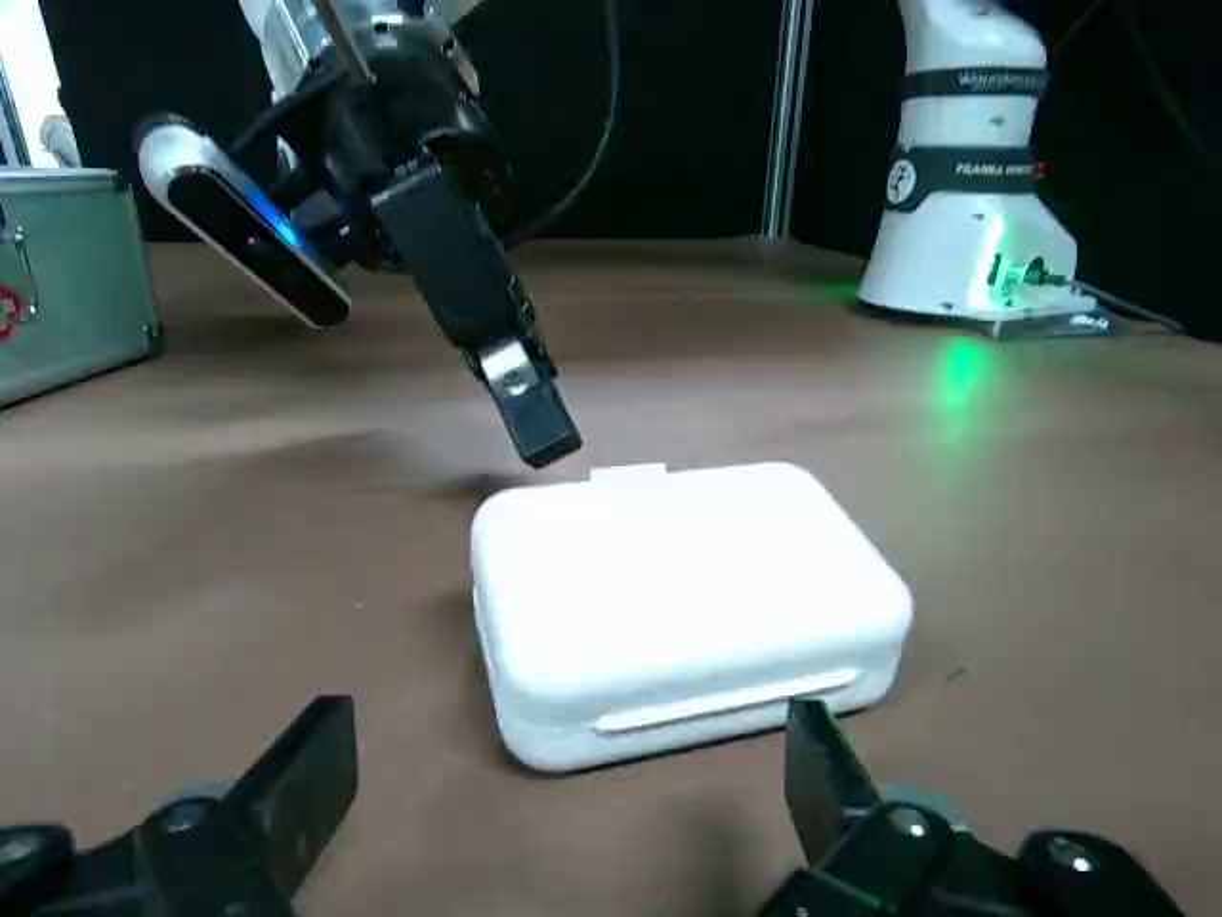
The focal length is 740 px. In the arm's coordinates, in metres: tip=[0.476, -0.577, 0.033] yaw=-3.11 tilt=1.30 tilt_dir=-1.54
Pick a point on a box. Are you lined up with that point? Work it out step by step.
Box: at (659, 606)
Spot straight below the gripper: (577, 817)
Error right in the picture ~ 0.019 m
Error up in the picture ~ 0.027 m
Picture right, in the arm's axes = (cos(yaw), sin(yaw)) = (cos(-3.11), sin(-3.11)) = (-1.000, -0.032)
Picture up, in the arm's axes = (-sin(yaw), cos(yaw)) = (0.032, -1.000)
Move = error right * picture right + error up * picture up = 0.019 * (-1.000, -0.032) + 0.027 * (0.032, -1.000) = (-0.018, -0.028) m
New position = tip + move = (0.476, -0.577) + (-0.018, -0.028) = (0.458, -0.605) m
Length of the move = sqrt((-0.018)**2 + (-0.028)**2) = 0.033 m
Lined up (within 0.02 m)? 0.033 >= 0.02, so no
